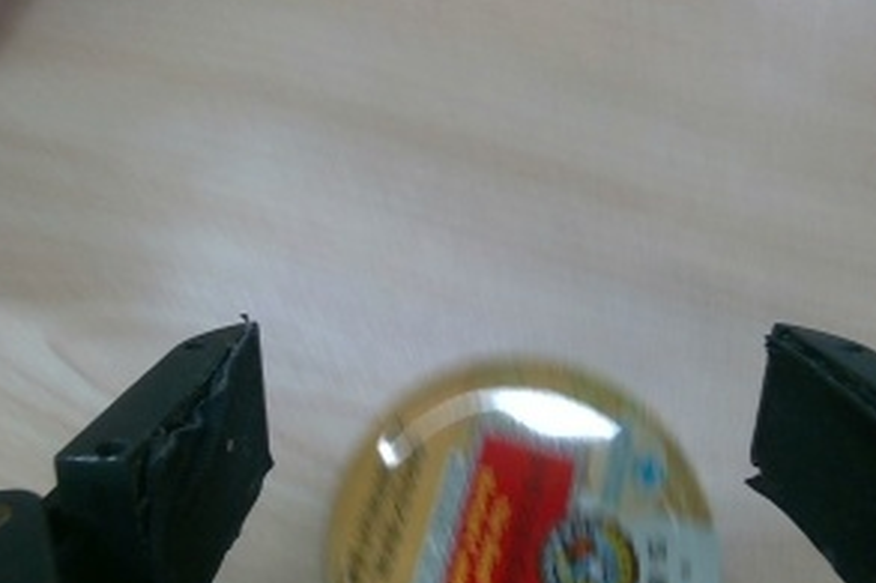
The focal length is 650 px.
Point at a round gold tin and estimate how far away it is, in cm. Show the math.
Location: (524, 536)
Opposite edges: (333, 518), (710, 518)
Apparent size = 710 − 333 = 377 px
Real size ≈ 6.6 cm
Distance = focal length × real size / apparent size = 650 × 6.6 / 377 = 11.4 cm
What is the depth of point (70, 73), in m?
0.164
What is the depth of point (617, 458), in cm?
11.5
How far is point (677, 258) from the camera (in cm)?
16.0
